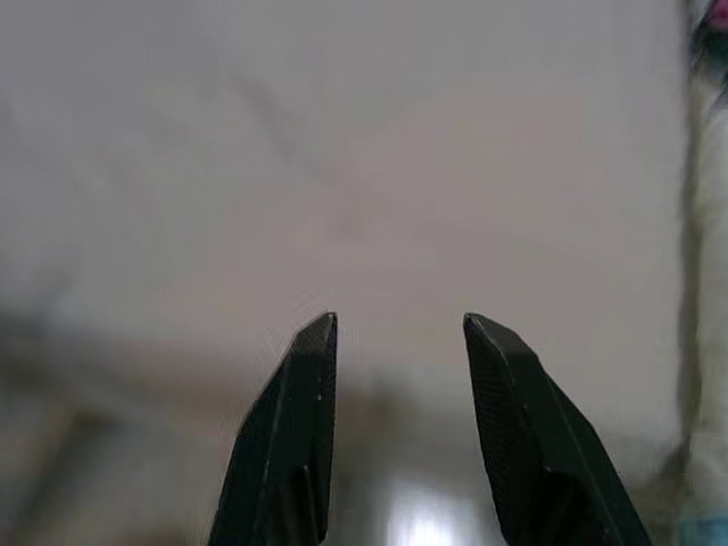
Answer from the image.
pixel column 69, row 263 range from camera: 0.348 m
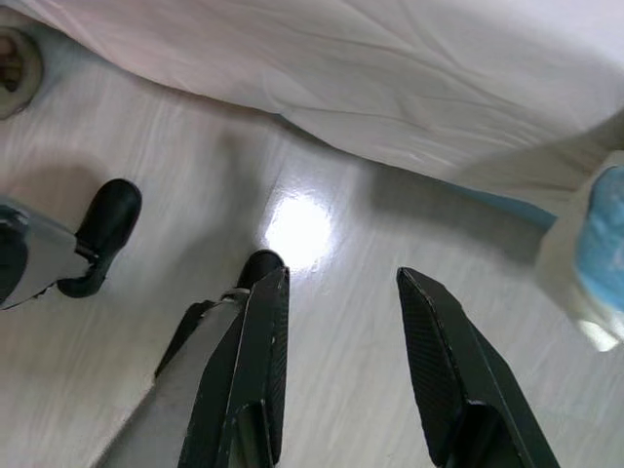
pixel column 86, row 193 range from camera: 0.614 m
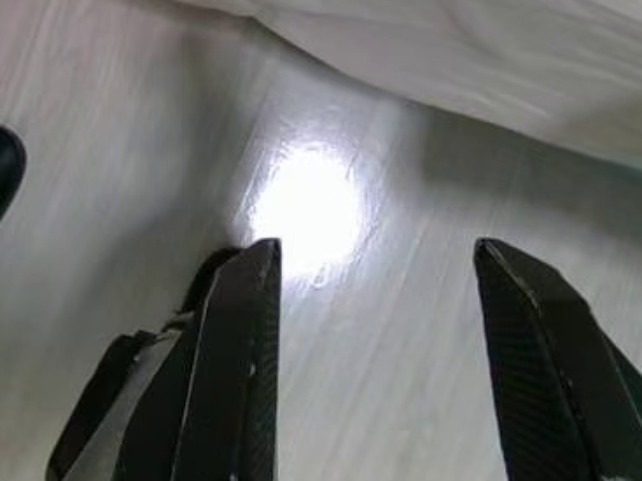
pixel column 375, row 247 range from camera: 0.675 m
